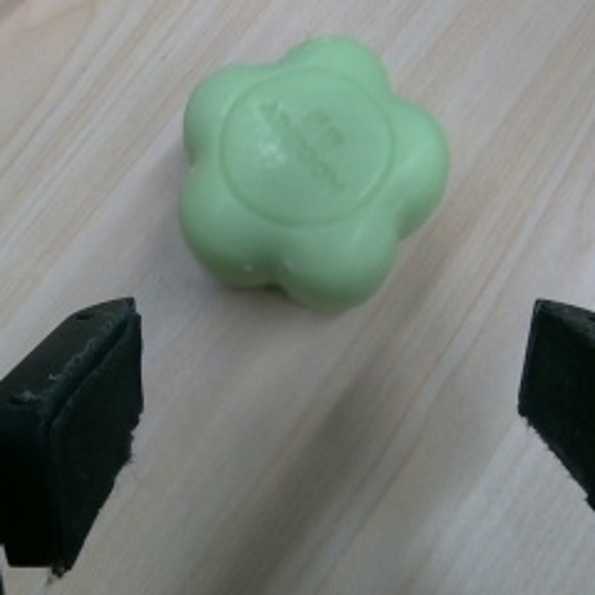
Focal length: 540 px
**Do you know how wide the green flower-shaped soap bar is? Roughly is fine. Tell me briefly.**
The green flower-shaped soap bar is roughly 57 millimetres across.

